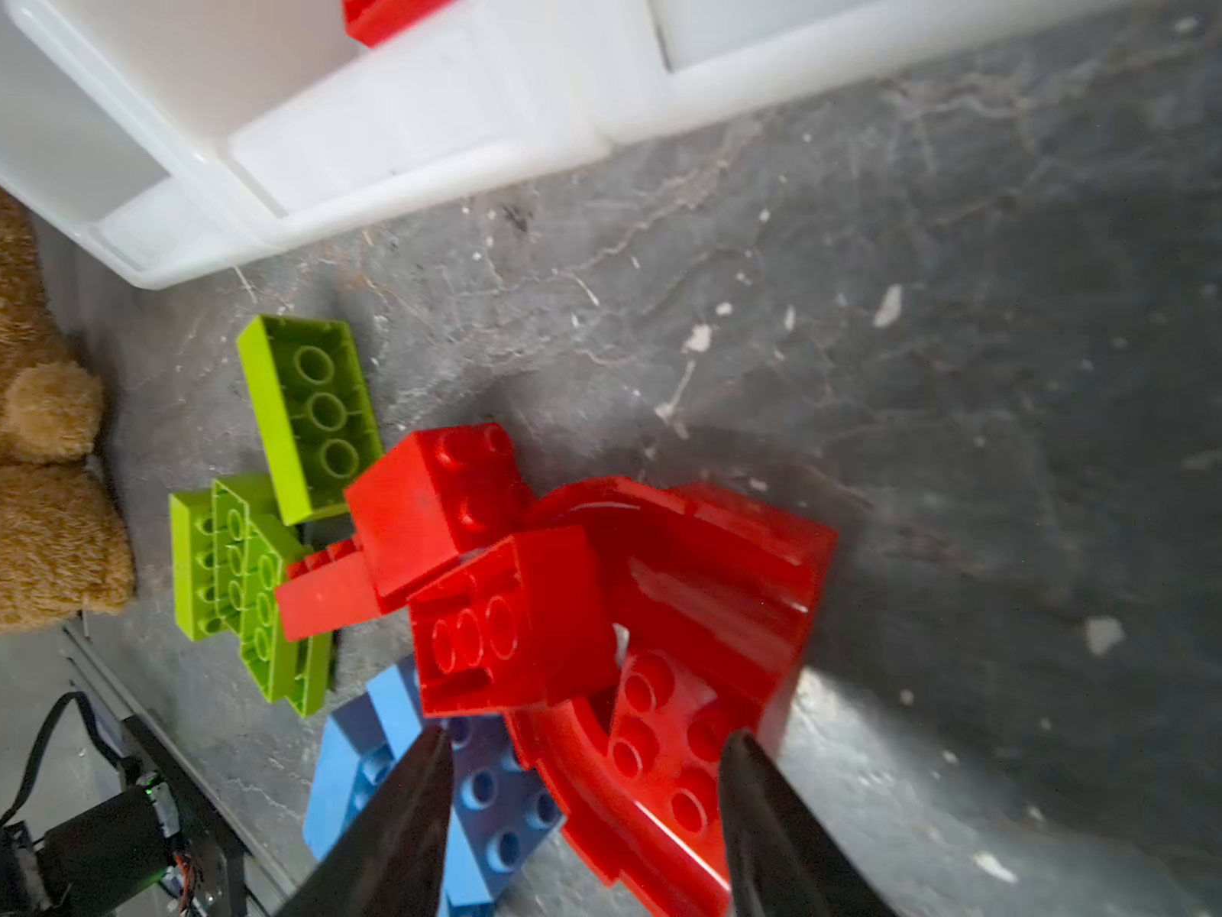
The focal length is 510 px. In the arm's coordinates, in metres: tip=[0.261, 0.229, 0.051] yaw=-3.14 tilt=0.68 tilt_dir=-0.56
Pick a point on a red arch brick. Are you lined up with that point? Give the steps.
Red arch brick: at (687, 714)
Going straight down, the gripper lands at: (639, 713)
Gap right in the image ≈ 0.010 m
Gap up in the image ≈ 0.002 m
Image right, in the arm's axes = (cos(yaw), sin(yaw)) = (cos(-3.14), sin(-3.14)) = (-1.000, -0.002)
Image up, in the arm's axes = (-sin(yaw), cos(yaw)) = (0.002, -1.000)
Move = gap right · image right + gap up · image up = 0.010 · (-1.000, -0.002) + 0.002 · (0.002, -1.000) = (-0.010, -0.002) m
Target = tip + move = (0.261, 0.229) + (-0.010, -0.002) = (0.251, 0.227) m
Length of the move = √((-0.010)² + (-0.002)²) = 0.010 m
Lined up (within 0.02 m)? 0.010 < 0.02, so yes
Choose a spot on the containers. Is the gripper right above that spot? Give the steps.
Containers: at (376, 134)
Going straight down, the gripper lands at: (639, 713)
Gap right in the image ≈ -0.058 m
Gap up in the image ≈ 0.113 m
Image right, in the arm's axes = (cos(yaw), sin(yaw)) = (cos(-3.14), sin(-3.14)) = (-1.000, -0.002)
Image up, in the arm's axes = (-sin(yaw), cos(yaw)) = (0.002, -1.000)
Move = gap right · image right + gap up · image up = -0.058 · (-1.000, -0.002) + 0.113 · (0.002, -1.000) = (0.058, -0.113) m
Target = tip + move = (0.261, 0.229) + (0.058, -0.113) = (0.319, 0.116) m
Length of the move = √(0.058² + (-0.113)²) = 0.127 m
Lined up (within 0.02 m)? 0.127 ≥ 0.02, so no
